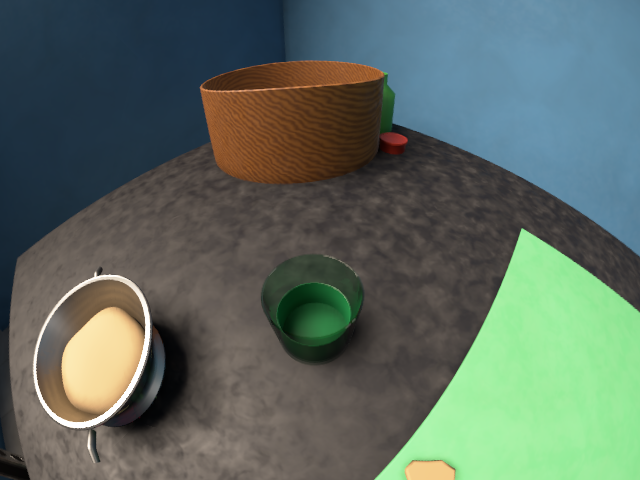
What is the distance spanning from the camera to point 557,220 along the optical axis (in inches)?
27.44

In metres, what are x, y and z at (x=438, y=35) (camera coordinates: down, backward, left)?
(-1.160, -1.113, -0.672)

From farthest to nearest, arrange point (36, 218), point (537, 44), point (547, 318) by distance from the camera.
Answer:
1. point (36, 218)
2. point (537, 44)
3. point (547, 318)

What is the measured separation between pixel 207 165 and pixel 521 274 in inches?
42.77

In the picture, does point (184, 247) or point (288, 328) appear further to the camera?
point (184, 247)

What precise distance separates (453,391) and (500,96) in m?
1.460

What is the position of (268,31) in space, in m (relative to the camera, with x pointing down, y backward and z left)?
(-1.732, -1.740, 0.428)

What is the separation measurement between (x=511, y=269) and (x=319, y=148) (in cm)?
62.2

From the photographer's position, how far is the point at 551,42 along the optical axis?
2.276 feet

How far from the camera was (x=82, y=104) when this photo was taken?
1.071 metres

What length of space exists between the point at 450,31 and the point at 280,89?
3.947ft

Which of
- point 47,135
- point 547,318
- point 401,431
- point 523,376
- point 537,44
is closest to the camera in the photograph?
point 401,431

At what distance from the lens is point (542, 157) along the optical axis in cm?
106.8

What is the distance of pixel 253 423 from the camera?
0.349m

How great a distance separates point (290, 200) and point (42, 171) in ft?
5.808

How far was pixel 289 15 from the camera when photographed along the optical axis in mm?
1689

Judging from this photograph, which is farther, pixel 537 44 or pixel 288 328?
pixel 537 44

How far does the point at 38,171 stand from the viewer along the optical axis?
101.1cm

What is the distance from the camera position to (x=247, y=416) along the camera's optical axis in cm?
35.7

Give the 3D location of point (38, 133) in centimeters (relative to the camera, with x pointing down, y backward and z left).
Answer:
(-66.1, -90.9, 174.7)

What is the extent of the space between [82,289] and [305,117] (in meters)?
0.694

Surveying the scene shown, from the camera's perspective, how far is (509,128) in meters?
1.139

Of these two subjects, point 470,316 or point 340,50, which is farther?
point 340,50
